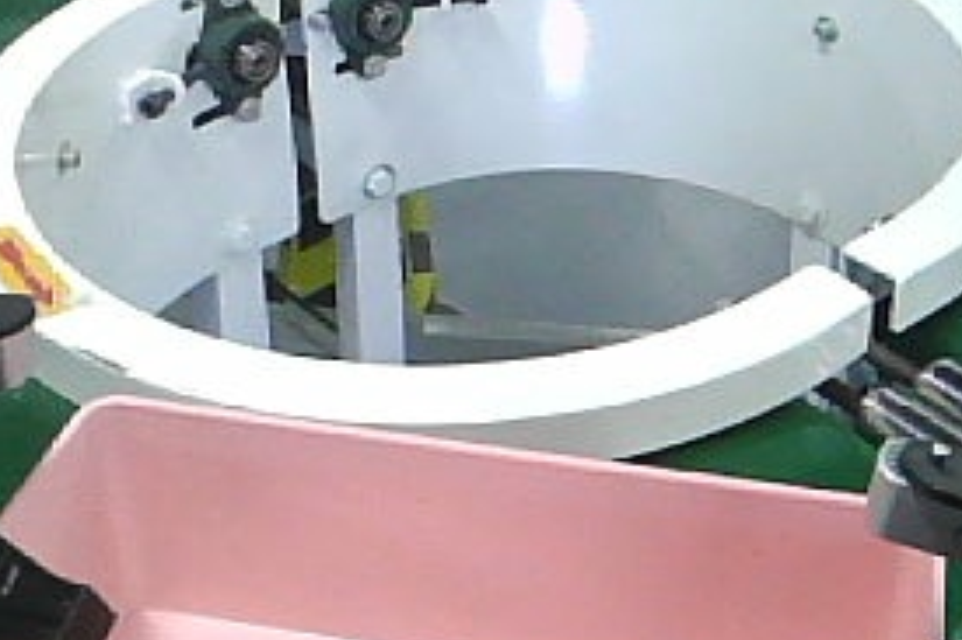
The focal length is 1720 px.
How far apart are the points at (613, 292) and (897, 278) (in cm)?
136.5
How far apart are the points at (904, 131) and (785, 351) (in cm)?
39.5
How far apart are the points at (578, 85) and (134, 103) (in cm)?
35.7
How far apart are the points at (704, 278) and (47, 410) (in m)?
1.523
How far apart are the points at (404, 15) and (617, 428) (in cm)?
55.4
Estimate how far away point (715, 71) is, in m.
1.288
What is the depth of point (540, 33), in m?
1.305
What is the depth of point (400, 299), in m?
1.367
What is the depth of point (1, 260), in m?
0.858
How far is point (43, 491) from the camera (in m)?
0.621
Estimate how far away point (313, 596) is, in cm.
67.6
